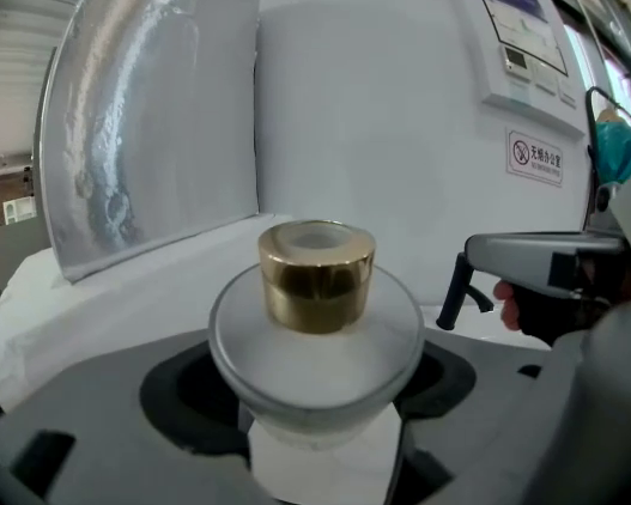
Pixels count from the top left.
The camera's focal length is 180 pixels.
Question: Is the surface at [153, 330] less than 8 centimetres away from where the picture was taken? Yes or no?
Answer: No.

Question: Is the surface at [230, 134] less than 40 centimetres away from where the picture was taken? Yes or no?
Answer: Yes.

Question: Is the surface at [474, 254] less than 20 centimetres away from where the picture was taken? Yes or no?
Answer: Yes.

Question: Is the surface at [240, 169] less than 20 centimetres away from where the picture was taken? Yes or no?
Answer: No.

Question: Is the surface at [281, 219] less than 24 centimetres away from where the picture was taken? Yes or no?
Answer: No.

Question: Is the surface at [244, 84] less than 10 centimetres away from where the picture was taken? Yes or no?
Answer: No.

